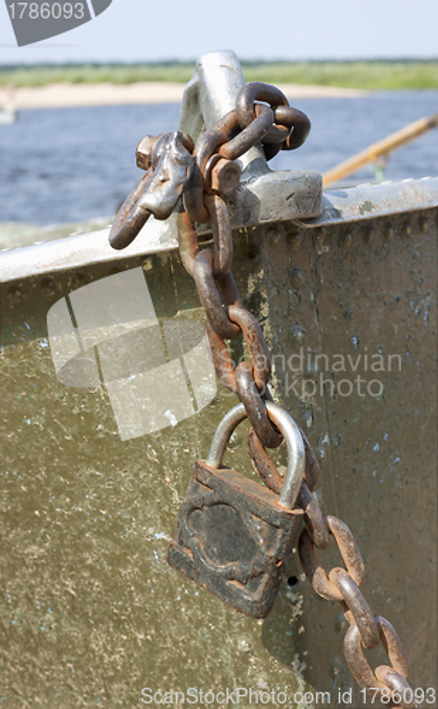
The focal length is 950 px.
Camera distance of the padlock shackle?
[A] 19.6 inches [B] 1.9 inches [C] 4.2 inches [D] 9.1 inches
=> A
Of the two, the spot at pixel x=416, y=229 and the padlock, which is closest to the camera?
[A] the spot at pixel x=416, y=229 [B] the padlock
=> B
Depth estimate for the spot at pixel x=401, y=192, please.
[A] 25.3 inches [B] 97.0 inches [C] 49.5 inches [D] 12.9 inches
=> A
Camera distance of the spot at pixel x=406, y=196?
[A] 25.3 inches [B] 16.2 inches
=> A
